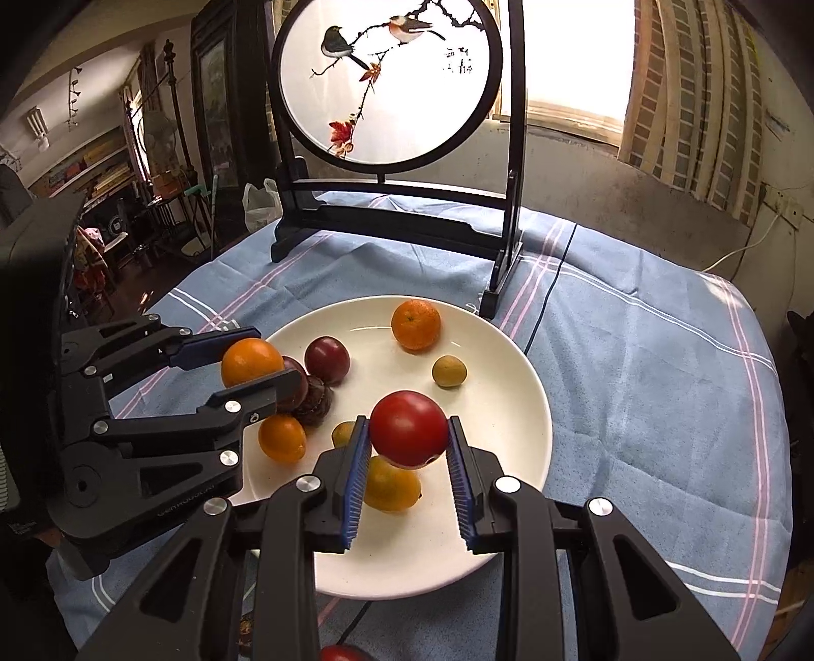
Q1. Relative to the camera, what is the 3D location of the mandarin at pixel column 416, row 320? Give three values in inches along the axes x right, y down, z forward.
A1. (0.3, -0.9, 10.5)

